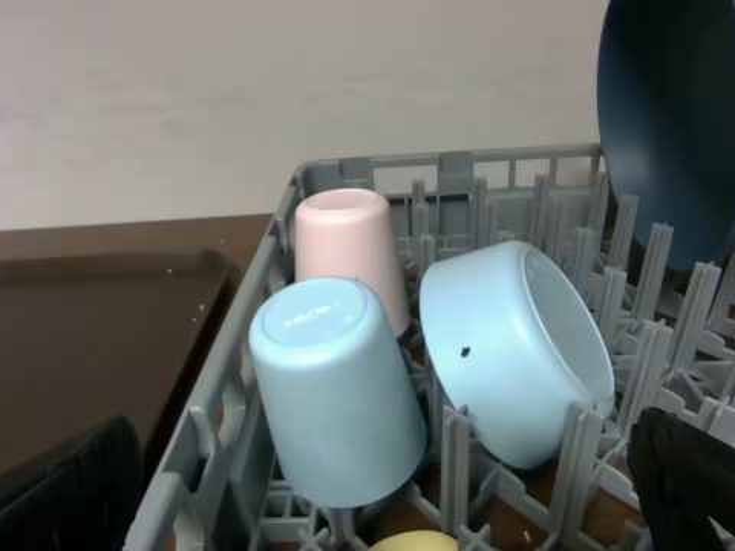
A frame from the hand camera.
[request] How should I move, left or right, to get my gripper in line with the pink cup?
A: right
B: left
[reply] B
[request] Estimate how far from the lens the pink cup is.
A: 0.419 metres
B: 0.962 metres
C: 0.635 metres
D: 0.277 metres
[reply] D
